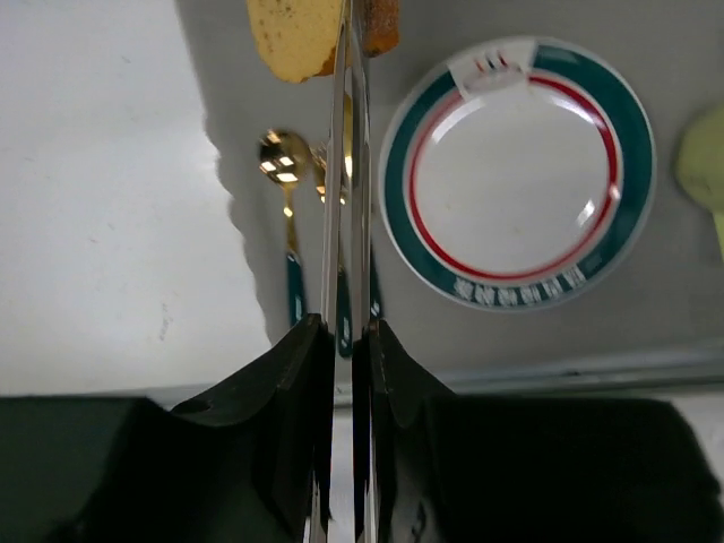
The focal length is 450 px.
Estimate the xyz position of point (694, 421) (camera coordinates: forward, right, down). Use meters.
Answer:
(0.385, 0.291, 0.128)

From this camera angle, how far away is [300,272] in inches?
15.54

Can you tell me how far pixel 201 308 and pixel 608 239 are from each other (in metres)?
0.36

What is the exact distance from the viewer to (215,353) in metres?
0.44

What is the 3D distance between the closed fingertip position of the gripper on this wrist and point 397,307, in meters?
0.25

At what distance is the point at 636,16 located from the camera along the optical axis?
1.014ft

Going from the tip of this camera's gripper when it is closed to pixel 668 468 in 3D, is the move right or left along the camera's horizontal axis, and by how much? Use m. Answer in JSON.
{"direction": "right", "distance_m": 0.028}

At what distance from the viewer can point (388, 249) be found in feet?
1.25

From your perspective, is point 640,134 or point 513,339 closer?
point 640,134

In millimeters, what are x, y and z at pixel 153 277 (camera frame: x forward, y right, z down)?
(425, -201, 2)

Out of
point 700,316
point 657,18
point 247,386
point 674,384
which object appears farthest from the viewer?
point 674,384

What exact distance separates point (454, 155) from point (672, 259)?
192 millimetres

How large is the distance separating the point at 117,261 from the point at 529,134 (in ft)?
1.27

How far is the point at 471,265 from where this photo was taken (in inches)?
14.47

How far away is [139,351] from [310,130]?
0.28 meters

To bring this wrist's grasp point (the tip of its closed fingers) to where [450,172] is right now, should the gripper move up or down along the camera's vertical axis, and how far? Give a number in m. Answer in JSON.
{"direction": "up", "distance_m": 0.099}

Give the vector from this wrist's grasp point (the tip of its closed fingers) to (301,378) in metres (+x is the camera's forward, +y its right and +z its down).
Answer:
(-0.058, -0.006, 0.004)

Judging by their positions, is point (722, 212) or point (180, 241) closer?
point (722, 212)

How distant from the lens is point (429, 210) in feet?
1.19

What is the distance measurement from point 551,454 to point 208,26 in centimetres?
40.9

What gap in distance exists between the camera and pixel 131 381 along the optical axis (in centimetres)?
46.3

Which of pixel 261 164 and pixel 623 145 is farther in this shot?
pixel 261 164

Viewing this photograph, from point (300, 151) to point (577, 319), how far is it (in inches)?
10.68

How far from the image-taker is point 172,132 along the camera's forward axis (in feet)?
1.26

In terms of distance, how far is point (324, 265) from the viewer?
0.35 meters

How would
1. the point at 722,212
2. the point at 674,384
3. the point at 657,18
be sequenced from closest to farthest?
the point at 722,212, the point at 657,18, the point at 674,384

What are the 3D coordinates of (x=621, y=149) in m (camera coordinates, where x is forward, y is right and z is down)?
(0.323, 0.191, -0.092)
